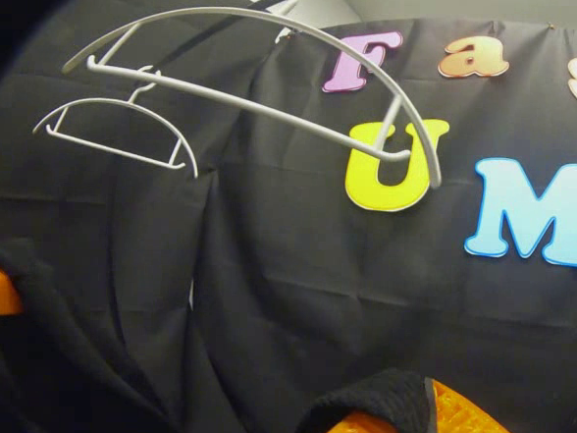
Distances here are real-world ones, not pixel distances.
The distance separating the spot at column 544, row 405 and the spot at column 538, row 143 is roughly 79.2 cm.
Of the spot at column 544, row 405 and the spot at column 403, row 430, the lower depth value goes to the spot at column 403, row 430.
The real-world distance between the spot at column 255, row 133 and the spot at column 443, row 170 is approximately 64.6 cm.
